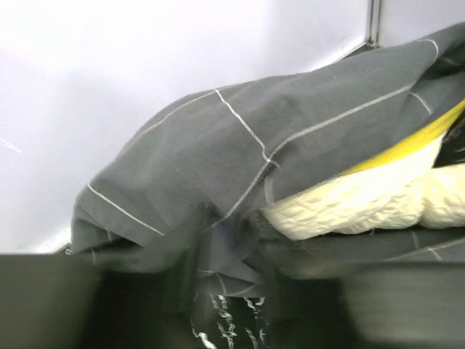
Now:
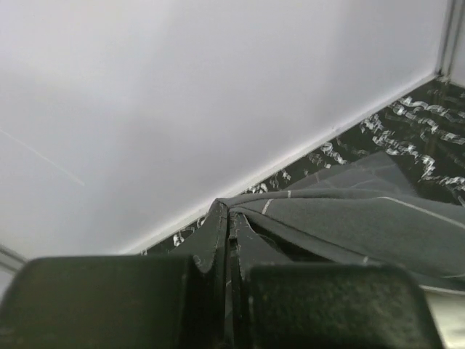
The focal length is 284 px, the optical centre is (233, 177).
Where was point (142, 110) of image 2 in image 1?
[81, 68]
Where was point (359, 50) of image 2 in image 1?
[295, 13]
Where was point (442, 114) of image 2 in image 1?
hidden
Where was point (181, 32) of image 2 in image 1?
out of view
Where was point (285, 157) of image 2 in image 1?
hidden
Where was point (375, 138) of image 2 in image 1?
hidden
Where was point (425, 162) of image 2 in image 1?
hidden
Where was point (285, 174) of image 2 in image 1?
hidden
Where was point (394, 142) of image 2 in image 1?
hidden
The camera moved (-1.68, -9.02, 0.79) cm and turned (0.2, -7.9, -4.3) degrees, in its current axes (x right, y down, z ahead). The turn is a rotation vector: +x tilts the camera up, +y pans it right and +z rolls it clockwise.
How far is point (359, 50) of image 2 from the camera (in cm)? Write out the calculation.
In image 1: (295, 13)
Lens distortion: small
Corrected for the turn = (295, 13) rotated by (-0.2, 7.9, 4.3) degrees = (350, 14)
Disparity in y = 14 - 50 = -36 px
Pixels from centre = 14 - 177 = -163 px
Depth = (focal length × move down - pixels from centre × move ahead) / disparity = (284 × (-9.02) - (-163) × 0.79) / (-36) = (-2561.68 - (-128.77)) / (-36) = -2432.91 / (-36) = 67.6 cm
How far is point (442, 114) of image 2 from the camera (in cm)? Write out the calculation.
In image 1: hidden, so can't triangulate
Estimated depth ≈ 68.7 cm
